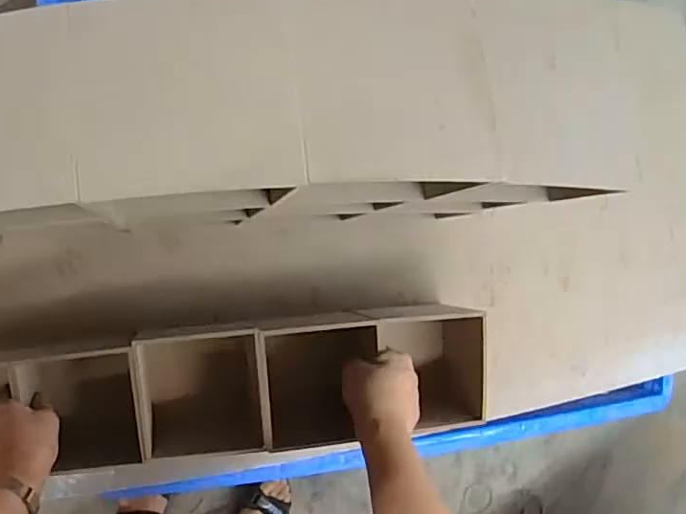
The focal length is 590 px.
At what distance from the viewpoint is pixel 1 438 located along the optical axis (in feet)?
1.38

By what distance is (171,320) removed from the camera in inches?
22.93

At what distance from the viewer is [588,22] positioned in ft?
2.41

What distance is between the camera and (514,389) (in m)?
0.71

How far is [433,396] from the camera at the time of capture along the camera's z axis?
25.56 inches

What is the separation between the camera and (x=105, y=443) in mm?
763

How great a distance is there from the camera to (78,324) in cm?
55.5

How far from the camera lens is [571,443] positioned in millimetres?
1232

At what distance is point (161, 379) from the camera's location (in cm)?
56.0
